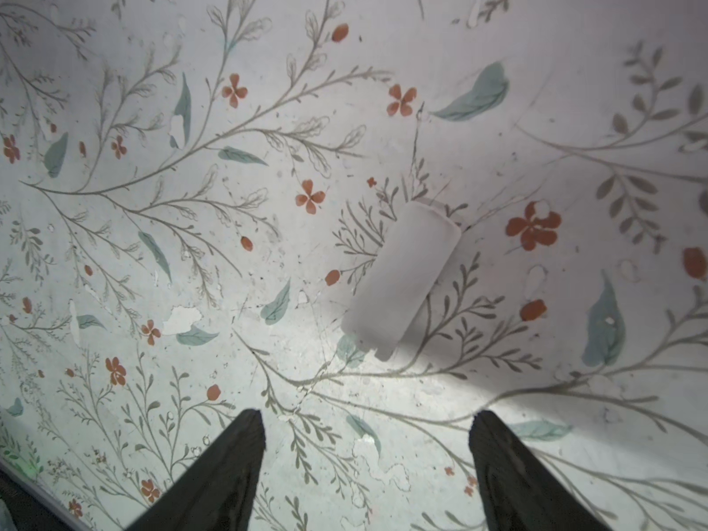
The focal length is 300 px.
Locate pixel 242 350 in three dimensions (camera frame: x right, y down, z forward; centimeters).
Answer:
(-5.9, 4.2, 16.4)

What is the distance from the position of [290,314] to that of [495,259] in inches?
3.82

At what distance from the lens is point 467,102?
0.356 ft

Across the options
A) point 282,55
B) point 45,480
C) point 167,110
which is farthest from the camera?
point 45,480

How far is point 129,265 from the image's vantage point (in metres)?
0.19

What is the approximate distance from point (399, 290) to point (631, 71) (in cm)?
10.5

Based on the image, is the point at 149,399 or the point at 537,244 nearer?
the point at 537,244

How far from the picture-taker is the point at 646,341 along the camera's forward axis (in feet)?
0.32

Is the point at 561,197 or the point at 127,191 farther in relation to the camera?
the point at 127,191

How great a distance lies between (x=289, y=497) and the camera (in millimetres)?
165

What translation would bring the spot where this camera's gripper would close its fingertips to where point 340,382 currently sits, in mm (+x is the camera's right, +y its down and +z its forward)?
(-10, 4, 48)

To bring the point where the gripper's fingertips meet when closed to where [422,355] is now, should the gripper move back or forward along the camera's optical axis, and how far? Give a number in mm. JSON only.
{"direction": "forward", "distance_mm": 32}

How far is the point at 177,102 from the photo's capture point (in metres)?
0.16

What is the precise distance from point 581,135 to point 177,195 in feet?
0.62

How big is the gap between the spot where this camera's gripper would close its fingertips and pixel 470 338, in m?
0.05

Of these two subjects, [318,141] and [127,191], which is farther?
[127,191]

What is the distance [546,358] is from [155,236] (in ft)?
0.67

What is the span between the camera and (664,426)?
0.325 ft

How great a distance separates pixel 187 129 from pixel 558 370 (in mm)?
200

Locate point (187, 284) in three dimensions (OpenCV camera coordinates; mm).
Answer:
(-93, 10, 172)

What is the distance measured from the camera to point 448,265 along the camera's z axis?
0.390 feet

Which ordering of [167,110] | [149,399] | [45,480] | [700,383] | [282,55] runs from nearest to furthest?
[700,383] → [282,55] → [167,110] → [149,399] → [45,480]

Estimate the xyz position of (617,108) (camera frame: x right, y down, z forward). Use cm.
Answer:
(8.7, -4.9, 9.2)

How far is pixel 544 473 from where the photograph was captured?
67mm

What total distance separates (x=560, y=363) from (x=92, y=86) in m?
0.28

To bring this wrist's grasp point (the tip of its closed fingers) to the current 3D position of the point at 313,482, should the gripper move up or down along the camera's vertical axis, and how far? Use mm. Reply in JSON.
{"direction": "down", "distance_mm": 57}

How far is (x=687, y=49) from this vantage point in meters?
0.08
